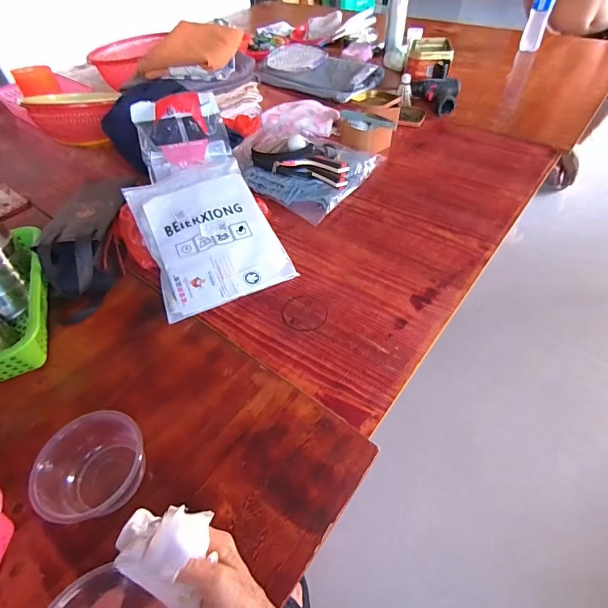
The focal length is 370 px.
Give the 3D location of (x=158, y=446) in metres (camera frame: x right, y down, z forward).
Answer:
(-0.183, 0.179, 0.467)

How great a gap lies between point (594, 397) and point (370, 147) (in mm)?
889

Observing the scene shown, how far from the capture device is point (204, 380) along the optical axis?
52.8 cm

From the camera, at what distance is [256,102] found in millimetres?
1077

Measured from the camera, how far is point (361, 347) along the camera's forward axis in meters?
0.56

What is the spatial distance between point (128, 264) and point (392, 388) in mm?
517

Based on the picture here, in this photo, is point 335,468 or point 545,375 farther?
point 545,375

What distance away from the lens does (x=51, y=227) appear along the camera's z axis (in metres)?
0.65

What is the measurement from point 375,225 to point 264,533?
0.57m

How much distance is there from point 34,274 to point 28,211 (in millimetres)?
376

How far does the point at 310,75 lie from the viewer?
1263 millimetres

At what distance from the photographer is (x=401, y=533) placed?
83.5cm

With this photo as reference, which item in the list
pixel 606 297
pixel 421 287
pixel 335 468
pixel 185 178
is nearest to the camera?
pixel 335 468

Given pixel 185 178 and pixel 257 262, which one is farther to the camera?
pixel 185 178

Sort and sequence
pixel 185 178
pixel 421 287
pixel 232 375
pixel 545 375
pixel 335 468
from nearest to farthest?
1. pixel 335 468
2. pixel 232 375
3. pixel 421 287
4. pixel 185 178
5. pixel 545 375

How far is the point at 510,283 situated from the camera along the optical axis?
133.2 cm

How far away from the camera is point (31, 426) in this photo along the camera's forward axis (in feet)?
1.65

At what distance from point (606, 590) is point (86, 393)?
104.7 centimetres

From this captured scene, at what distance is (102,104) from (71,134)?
0.391 feet

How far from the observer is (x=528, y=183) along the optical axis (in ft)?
2.71

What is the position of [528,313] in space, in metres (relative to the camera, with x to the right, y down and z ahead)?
(0.727, 0.031, 1.201)

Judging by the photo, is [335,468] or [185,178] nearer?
[335,468]

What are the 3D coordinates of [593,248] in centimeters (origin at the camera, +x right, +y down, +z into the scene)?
(106.4, -20.5, 136.4)
